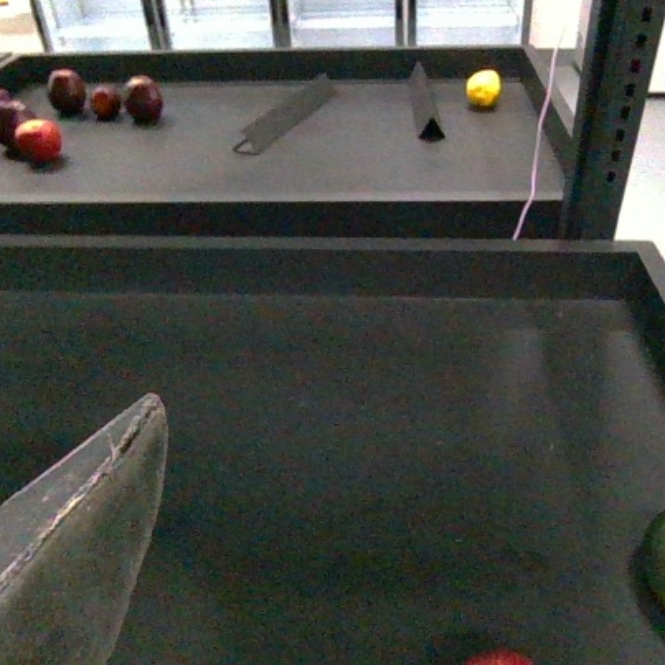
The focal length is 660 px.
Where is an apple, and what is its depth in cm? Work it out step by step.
Location: (38, 137)
Opposite edges: (15, 141), (61, 141)
Span in pixels = 61 − 15 = 46 px
Physical span ≈ 7.8 cm
Depth = focal length × physical span / span in pixels = 660 × 7.8 / 46 = 111.9 cm
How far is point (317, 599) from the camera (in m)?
0.493
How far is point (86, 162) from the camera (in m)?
1.179
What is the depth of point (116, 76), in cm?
155.8
